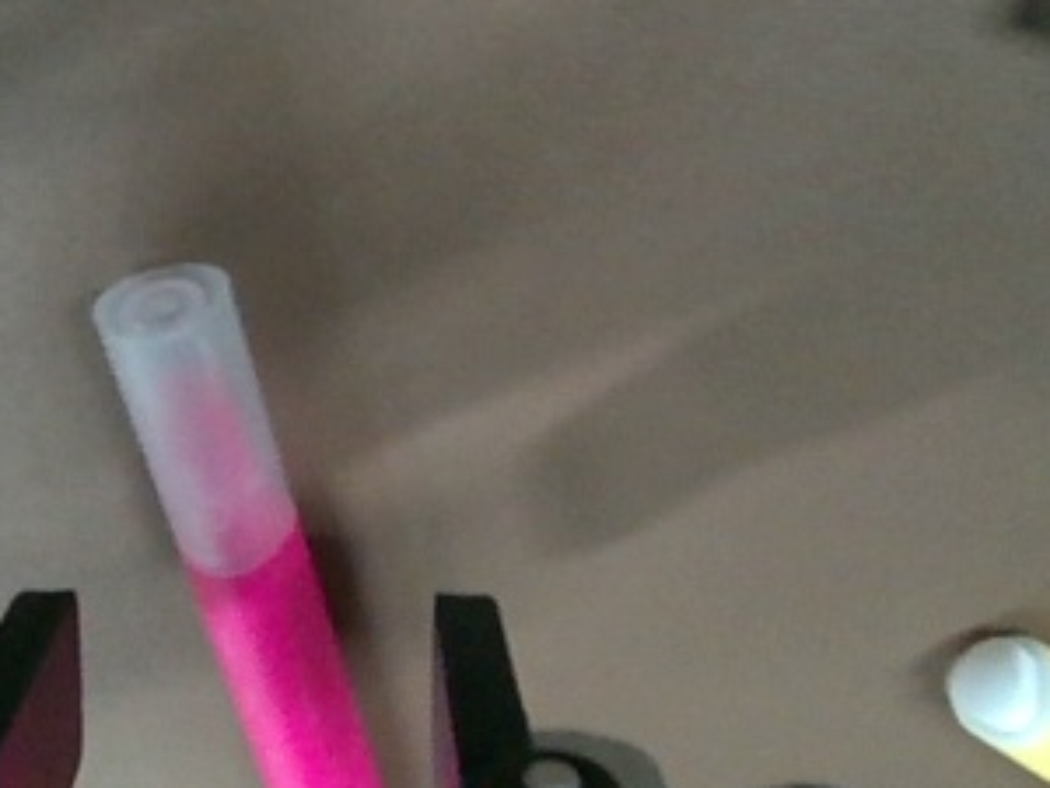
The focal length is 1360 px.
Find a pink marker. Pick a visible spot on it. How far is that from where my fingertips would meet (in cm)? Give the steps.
Where the fingertips would meet: pixel (250, 724), depth ≈ 16.4 cm
Pink marker: pixel (166, 320), depth ≈ 15.5 cm
Ahead = object depth - fingertip depth = 15.5 - 16.4 = -0.9 cm
Right of the fingertips ≈ -0.9 cm
Down from the fingertips ≈ -5.0 cm
Total distance = sqrt(ahead^2 + right^2 + down^2) = sqrt((-0.9)^2 + (-0.9)^2 + (-5.0)^2) = 5.2 cm
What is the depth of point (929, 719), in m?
0.20
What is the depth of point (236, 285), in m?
0.16
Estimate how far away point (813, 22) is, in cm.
14.2
